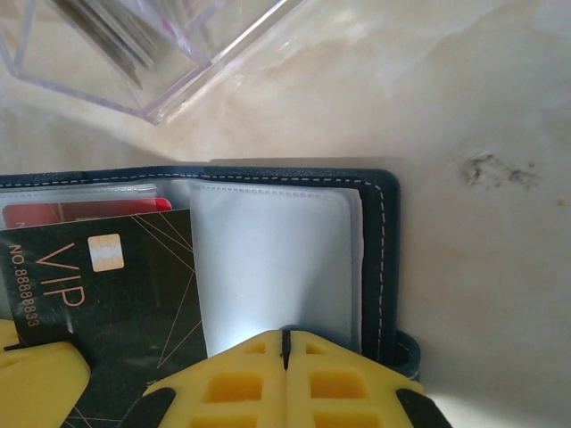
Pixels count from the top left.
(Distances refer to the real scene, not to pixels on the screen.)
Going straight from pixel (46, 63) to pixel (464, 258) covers 16.2 cm.
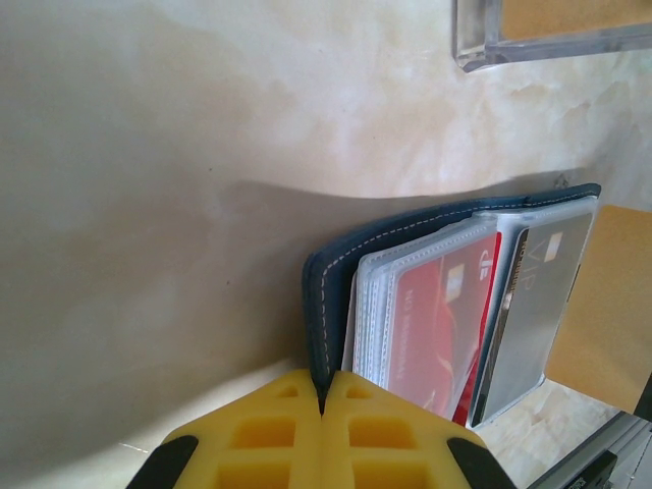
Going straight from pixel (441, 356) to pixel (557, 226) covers 6.7 cm.
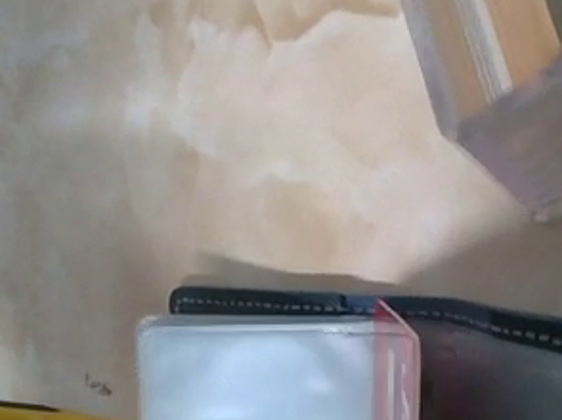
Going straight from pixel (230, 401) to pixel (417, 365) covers 4.2 cm.
